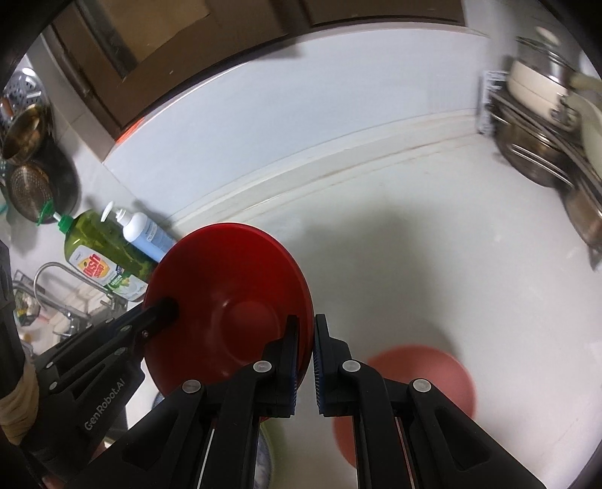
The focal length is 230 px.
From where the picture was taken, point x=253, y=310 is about 153 mm away.
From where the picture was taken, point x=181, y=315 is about 142 mm away.
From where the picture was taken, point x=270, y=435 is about 214 mm away.
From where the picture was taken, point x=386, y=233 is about 308 mm away.
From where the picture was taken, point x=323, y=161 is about 378 mm away.
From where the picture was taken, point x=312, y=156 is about 374 mm away.
